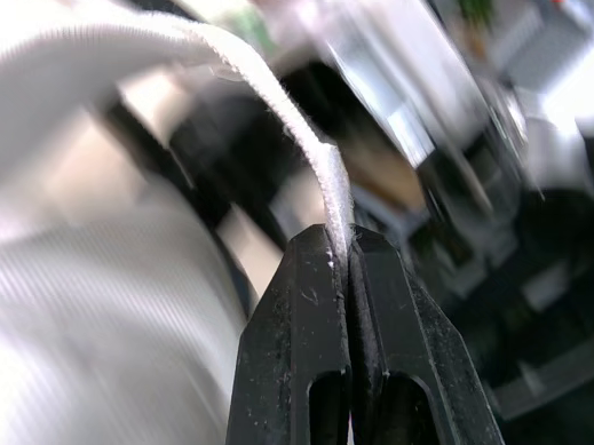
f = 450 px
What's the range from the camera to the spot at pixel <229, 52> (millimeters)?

77 millimeters.

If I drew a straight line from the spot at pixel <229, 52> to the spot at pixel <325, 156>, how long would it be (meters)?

0.025 meters.

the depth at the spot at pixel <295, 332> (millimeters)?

63 millimeters.

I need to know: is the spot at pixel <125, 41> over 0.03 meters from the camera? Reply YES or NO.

YES.

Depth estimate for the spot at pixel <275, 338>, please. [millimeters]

64 millimeters.

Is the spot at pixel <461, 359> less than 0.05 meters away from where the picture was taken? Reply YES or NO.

NO.

